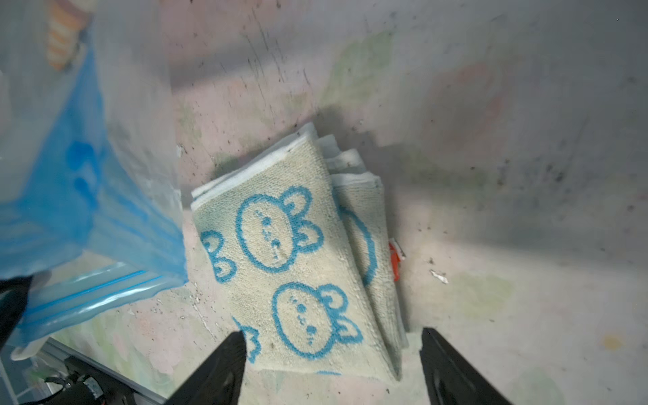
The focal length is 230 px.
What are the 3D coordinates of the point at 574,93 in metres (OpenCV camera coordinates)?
(0.108, -0.048, 0.100)

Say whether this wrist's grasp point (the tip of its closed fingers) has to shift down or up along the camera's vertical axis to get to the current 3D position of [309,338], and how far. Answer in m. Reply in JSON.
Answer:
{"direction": "down", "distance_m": 0.031}

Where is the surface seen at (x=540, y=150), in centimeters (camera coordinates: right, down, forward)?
(10.1, -2.7, 10.8)

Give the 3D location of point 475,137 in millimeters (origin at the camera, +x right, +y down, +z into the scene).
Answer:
(76, -35, 117)

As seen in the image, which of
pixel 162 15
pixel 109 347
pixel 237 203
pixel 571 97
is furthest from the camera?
pixel 109 347

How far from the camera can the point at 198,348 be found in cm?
25.9

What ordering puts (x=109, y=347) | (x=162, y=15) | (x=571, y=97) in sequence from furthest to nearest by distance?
1. (x=109, y=347)
2. (x=162, y=15)
3. (x=571, y=97)

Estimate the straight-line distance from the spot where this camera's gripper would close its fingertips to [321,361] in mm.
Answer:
76

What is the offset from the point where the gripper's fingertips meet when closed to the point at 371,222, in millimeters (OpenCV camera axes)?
(24, -44, 32)

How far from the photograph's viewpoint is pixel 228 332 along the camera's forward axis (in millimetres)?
231

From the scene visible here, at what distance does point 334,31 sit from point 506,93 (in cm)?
9.6

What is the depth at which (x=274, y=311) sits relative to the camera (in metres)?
0.164

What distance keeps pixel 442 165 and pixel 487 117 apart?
0.095 ft

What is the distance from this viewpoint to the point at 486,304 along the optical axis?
13.1cm

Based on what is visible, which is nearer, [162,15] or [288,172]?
[288,172]

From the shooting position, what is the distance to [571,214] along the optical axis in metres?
0.108

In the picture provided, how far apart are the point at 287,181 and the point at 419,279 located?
3.95 inches

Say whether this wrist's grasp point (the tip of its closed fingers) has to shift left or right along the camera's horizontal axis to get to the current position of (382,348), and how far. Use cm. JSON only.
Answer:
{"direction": "right", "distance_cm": 3.2}

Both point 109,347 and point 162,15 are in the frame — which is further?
point 109,347

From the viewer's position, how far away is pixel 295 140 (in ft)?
0.428

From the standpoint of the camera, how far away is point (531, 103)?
0.348ft

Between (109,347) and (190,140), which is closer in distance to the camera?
(190,140)

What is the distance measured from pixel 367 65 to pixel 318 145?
50mm

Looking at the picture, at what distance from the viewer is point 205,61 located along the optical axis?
0.174 meters

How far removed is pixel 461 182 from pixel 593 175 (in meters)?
0.052

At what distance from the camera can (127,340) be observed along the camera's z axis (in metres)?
0.329
